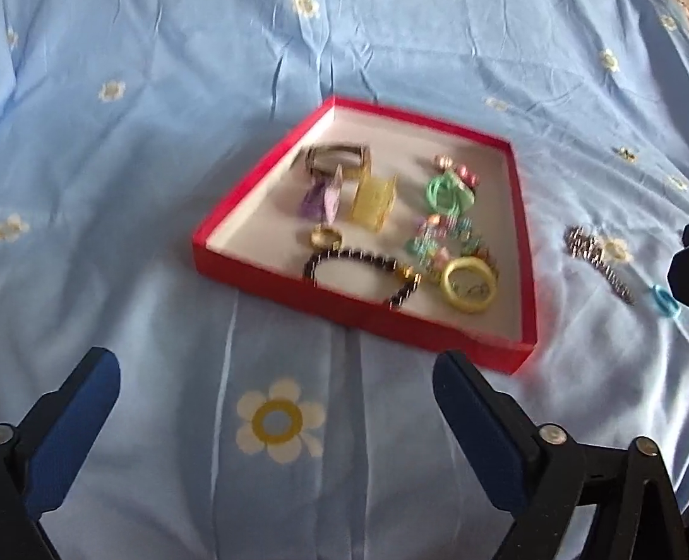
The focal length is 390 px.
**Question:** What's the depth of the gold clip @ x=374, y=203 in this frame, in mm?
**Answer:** It's about 279 millimeters away.

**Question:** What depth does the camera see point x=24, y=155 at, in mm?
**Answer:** Somewhere near 352 millimeters.

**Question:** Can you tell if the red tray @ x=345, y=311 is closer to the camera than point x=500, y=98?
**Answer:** yes

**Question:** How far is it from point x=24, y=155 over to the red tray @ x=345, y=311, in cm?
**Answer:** Approximately 45.7 centimeters.

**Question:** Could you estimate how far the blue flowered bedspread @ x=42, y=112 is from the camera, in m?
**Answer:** It's roughly 0.427 meters from the lens.

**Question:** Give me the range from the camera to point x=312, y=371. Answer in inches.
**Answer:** Depth: 8.1 inches.

